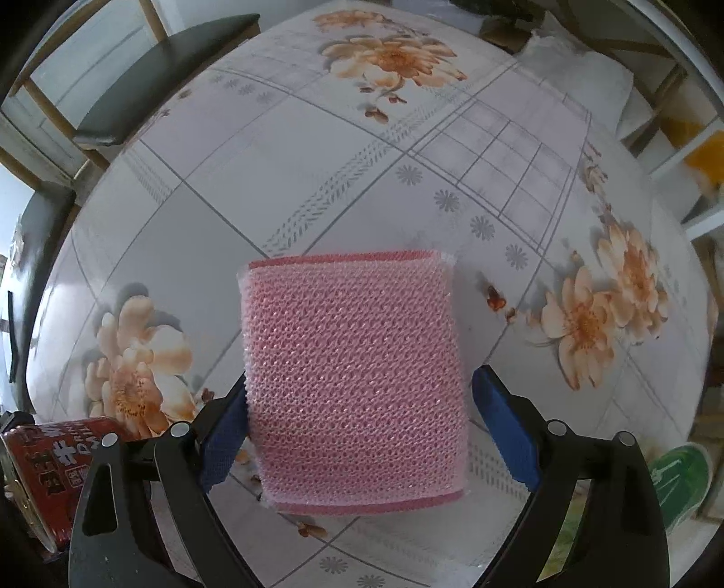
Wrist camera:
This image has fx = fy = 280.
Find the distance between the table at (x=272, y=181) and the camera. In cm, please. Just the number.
13.5
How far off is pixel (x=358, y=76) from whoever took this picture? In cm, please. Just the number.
16.0
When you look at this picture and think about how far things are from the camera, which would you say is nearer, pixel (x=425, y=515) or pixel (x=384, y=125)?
pixel (x=425, y=515)
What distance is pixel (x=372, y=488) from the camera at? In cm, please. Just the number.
7.3
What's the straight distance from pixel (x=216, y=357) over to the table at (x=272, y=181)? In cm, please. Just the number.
9.4
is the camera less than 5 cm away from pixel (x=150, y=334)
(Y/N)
N
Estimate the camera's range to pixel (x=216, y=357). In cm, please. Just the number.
11.3
